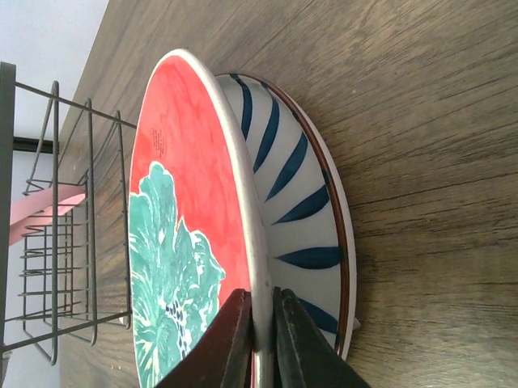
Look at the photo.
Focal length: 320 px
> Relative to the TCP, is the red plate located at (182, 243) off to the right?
no
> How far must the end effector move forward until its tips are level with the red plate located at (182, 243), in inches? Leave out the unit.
3.9
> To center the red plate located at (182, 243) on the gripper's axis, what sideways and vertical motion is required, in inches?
left: 2.0 / down: 1.7
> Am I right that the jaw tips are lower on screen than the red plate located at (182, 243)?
yes
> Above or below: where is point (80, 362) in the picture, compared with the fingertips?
below
